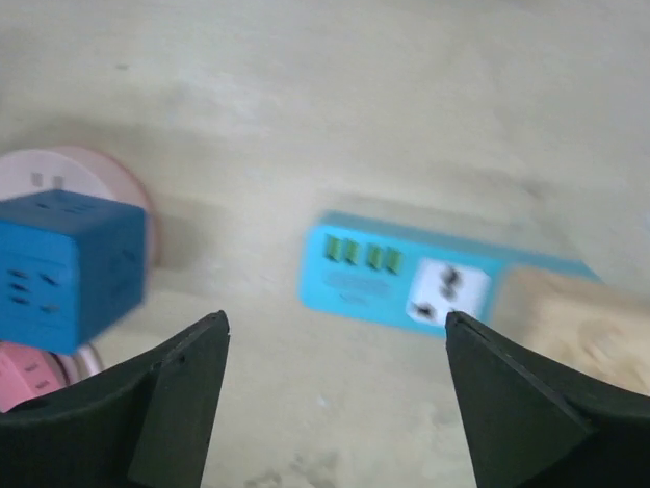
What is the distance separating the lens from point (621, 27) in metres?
0.212

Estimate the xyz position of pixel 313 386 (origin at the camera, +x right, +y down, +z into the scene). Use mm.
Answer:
(-7, 92, 292)

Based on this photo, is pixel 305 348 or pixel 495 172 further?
pixel 305 348

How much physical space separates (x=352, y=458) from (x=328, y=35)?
0.263 m

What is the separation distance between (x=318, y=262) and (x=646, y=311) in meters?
0.146

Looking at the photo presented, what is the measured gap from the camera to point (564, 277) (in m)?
0.200

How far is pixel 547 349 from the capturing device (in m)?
0.168

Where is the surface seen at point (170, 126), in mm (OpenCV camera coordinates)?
(-88, -67, 262)

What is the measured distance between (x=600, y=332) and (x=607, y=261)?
0.320 feet

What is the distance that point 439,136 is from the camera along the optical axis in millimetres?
239

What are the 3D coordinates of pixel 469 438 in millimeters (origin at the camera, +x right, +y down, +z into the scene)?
(40, 54, 123)

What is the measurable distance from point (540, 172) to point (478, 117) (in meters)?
0.044

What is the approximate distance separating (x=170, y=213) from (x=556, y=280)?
21.5 cm

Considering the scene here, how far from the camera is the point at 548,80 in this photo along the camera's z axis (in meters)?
0.223

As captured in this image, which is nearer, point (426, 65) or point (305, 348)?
point (426, 65)

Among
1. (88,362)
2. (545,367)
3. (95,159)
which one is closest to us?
(545,367)

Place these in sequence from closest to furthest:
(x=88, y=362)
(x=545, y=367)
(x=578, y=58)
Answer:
(x=545, y=367) → (x=578, y=58) → (x=88, y=362)

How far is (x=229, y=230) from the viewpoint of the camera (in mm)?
273

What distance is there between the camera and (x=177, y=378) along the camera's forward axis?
0.105 metres

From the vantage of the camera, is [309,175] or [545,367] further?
[309,175]

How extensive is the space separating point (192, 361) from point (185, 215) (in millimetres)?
174

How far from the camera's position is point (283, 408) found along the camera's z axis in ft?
0.988

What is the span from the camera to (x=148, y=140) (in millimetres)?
266
